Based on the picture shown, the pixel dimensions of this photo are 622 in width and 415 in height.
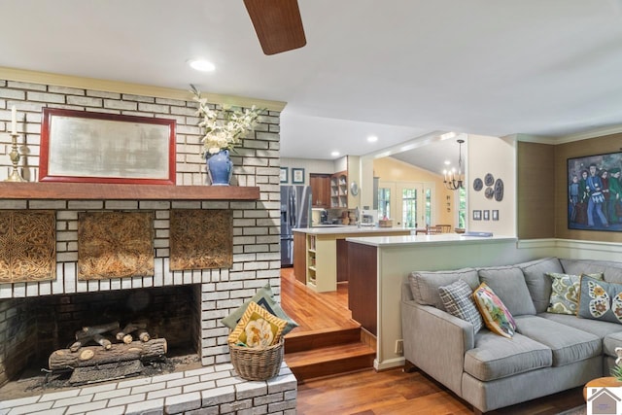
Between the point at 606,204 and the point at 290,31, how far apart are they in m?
3.87

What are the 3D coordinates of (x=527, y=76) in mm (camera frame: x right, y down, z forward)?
(1386, -841, 2150)

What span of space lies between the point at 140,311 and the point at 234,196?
1265mm

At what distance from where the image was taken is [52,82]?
2107mm

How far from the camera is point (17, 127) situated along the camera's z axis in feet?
6.60

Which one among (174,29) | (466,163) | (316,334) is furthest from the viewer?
(466,163)

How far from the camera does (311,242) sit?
491cm

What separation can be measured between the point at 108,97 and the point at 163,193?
2.54ft

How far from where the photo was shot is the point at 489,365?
219cm

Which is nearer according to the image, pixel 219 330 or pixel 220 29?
pixel 220 29

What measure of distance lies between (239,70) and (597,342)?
10.7 feet

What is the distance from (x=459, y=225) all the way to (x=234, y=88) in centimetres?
753

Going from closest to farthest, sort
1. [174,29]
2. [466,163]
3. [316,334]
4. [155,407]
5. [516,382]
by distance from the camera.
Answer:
[174,29]
[155,407]
[516,382]
[316,334]
[466,163]

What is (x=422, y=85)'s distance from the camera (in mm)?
2322

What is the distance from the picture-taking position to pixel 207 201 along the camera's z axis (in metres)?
2.39

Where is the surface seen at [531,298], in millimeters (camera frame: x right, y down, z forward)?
(2107, 874, 3211)

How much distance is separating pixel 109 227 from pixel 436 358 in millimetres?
2527

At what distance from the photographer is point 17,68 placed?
2012 millimetres

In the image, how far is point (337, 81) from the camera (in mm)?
2262

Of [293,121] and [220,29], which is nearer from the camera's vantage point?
[220,29]

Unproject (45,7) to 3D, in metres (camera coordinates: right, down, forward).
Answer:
(-1.12, -0.84, 1.41)

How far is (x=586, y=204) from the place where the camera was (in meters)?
3.57

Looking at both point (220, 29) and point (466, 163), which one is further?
point (466, 163)
